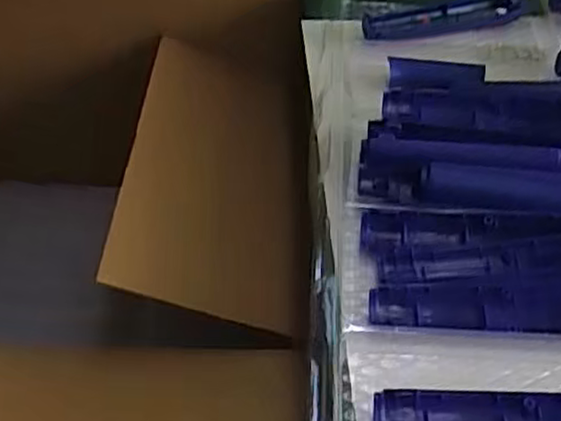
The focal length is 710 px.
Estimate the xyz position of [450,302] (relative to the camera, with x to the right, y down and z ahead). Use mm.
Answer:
(107, 58, 444)

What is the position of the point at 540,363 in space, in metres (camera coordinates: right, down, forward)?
(0.158, 0.093, 0.427)

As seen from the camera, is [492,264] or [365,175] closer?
[492,264]

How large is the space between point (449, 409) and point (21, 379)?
50.0cm

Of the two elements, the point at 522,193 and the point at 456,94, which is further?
the point at 456,94

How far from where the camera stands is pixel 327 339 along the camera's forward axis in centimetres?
41.4

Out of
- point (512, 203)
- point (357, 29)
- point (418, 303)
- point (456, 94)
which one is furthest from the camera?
point (357, 29)

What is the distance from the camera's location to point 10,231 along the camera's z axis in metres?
0.921

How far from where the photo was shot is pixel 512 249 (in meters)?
0.470

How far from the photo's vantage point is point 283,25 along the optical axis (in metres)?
0.772

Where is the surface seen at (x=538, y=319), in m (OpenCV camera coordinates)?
(0.162, 0.068, 0.443)

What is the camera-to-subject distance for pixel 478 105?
0.561 metres

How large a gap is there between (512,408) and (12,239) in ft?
2.344

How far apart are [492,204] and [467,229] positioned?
25 mm

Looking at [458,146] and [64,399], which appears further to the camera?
[64,399]

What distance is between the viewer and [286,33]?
0.780 metres

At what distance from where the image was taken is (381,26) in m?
0.676

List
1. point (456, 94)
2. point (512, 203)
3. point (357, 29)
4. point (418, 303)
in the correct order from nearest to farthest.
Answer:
point (418, 303), point (512, 203), point (456, 94), point (357, 29)

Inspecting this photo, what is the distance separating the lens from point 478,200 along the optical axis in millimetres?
489

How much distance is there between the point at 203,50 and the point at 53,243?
1.068ft

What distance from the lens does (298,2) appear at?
0.743 m

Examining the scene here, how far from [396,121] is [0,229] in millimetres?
600

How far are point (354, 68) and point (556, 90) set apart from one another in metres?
0.180
